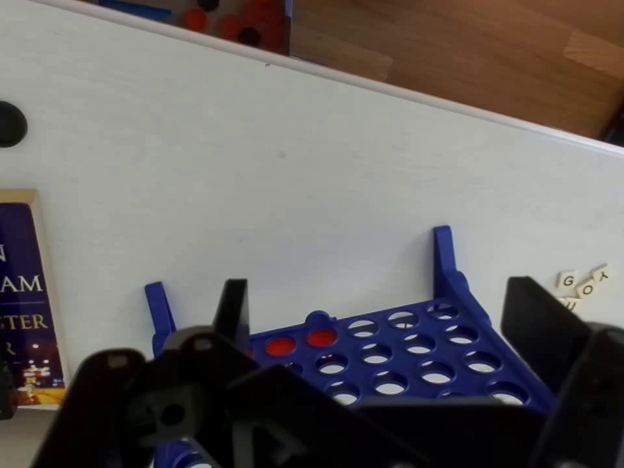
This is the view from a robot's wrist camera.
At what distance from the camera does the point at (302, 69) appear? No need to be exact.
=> approximately 36 cm
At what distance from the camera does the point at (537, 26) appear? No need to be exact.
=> approximately 103 cm
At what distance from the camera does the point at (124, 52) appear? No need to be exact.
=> approximately 33 cm
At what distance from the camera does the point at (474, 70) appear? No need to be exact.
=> approximately 105 cm
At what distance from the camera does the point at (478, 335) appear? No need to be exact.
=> approximately 38 cm
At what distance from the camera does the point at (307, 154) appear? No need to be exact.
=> approximately 39 cm
